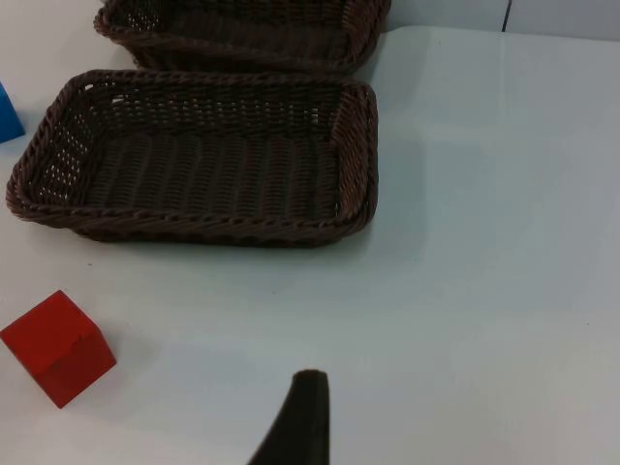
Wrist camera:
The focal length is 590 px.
Could you tell me how far apart the spot at [32, 168] and the spot at [15, 340] really are? Reply in plain English.

Around 16.0 cm, point to point.

Could you tell me how far apart the spot at [567, 139] and the spot at [371, 165] really are? Reply in plain English.

Around 23.3 cm, point to point.

Could you tell me how far apart the spot at [538, 330] and the spot at [569, 393] really are? Reply in plain English.

Around 5.2 cm, point to point.

camera to the spot at [371, 165] distance pls
Reply in plain English.

47.6 cm, roughly.

How far off is the spot at [32, 168] from whoever took this picture? Reply in plain English.

Roughly 49.0 cm from the viewpoint.

Could you estimate how far the spot at [480, 168] is from the camera? Reply in plain English.

The depth is 56.3 cm.

What's the depth of the spot at [569, 393] in this frame? Reply in plain English.

Approximately 41.4 cm.

Check if the spot at [567, 139] is closer to camera than the spot at [538, 330].

No.

